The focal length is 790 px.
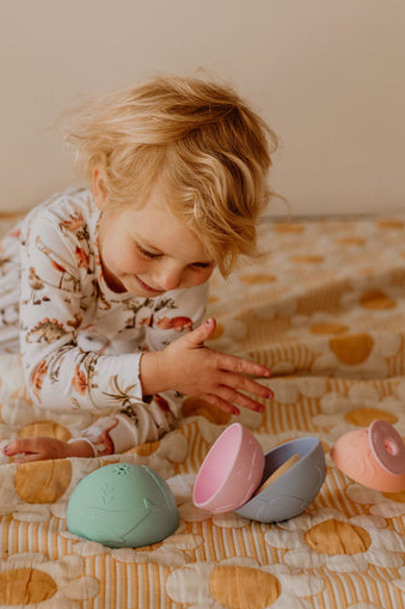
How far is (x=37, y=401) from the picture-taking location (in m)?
1.04

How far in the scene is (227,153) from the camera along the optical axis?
895 millimetres

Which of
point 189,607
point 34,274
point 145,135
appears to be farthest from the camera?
point 34,274

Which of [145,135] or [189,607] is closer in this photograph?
[189,607]

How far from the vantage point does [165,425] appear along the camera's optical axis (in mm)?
1050

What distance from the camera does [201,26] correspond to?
1.80 m

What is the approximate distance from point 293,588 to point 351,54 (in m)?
1.44

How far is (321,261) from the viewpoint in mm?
1675

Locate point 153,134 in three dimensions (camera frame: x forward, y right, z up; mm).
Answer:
(896, -56, 194)

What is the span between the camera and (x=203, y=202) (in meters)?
0.87

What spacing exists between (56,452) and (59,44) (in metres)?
1.13

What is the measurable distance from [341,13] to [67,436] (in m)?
1.26

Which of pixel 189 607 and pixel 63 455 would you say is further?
pixel 63 455

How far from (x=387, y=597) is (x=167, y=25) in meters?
1.41

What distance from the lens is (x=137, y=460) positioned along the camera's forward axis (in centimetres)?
96

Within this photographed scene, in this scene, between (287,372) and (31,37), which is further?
(31,37)

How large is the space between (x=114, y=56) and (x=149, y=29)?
0.10 meters

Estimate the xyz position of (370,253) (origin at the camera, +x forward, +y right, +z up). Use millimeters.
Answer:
(1718, 366, 112)

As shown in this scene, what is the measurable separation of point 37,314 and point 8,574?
1.29 ft

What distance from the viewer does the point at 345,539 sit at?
0.82 meters

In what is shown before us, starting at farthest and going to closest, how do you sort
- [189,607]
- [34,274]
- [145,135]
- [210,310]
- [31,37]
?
1. [31,37]
2. [210,310]
3. [34,274]
4. [145,135]
5. [189,607]

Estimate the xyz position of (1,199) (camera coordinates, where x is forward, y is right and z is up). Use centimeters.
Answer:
(193, -49, 26)

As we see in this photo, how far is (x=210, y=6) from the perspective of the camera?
178 centimetres
